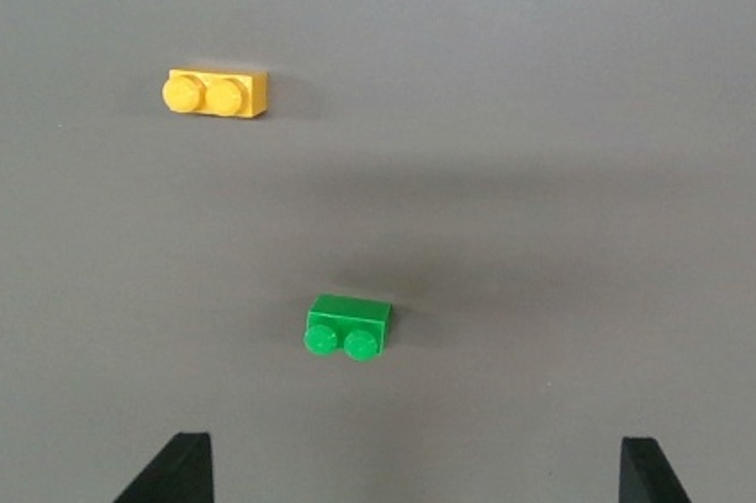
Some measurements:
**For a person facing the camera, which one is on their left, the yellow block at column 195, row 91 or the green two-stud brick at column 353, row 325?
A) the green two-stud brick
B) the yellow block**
A) the green two-stud brick

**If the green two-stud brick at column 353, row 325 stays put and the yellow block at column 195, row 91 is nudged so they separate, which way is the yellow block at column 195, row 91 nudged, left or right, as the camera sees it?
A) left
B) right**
A) left

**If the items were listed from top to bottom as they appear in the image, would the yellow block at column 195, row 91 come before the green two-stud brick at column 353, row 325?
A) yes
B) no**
A) yes

